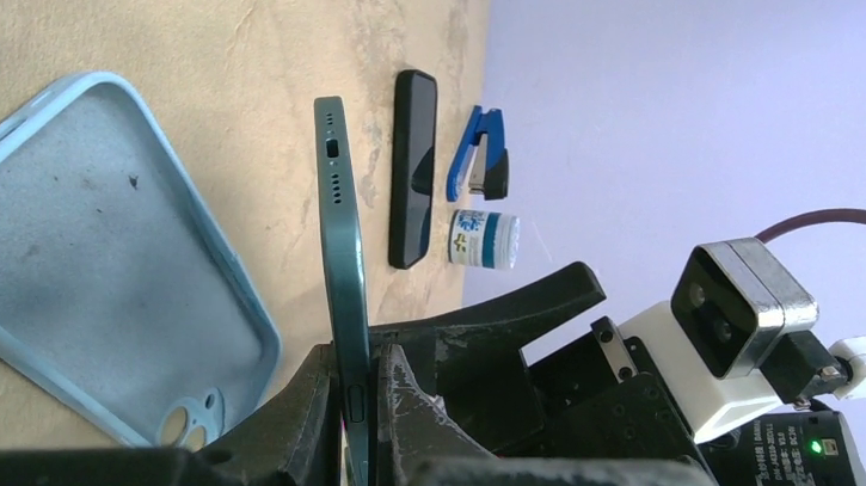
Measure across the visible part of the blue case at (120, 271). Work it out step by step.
Real size ≈ 8.1 cm
Edges: (7, 361), (204, 206)
Size in the image = √((204 − 7)² + (361 − 206)²) = 251 px
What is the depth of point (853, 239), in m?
0.558
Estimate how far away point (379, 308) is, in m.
0.394
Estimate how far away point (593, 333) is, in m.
0.240
